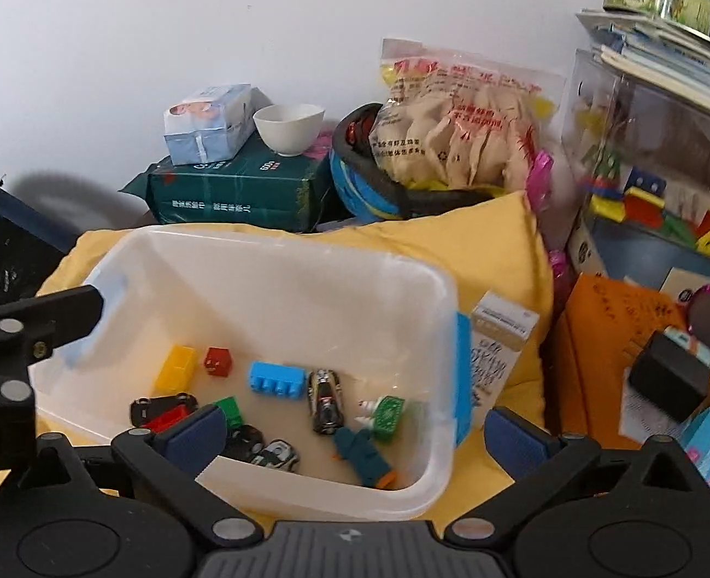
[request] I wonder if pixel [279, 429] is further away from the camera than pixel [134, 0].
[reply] No.
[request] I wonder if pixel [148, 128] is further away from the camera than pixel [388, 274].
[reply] Yes.
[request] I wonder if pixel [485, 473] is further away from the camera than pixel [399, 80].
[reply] No.
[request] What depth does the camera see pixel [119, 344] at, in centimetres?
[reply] 30.0 cm.
